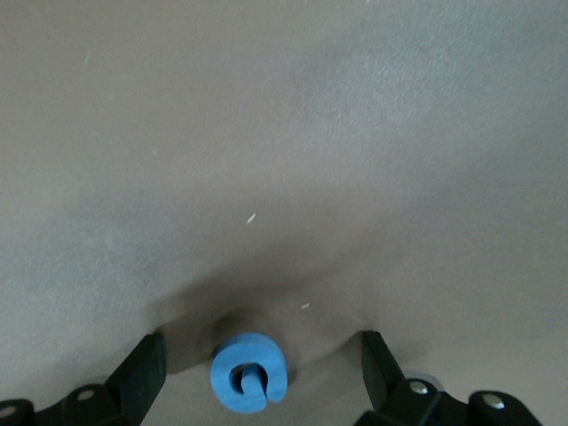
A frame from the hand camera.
| wrist-cam fingertip alignment to the blue letter @ (249, 375) (millimetres) | 4 to the left, 3 down |
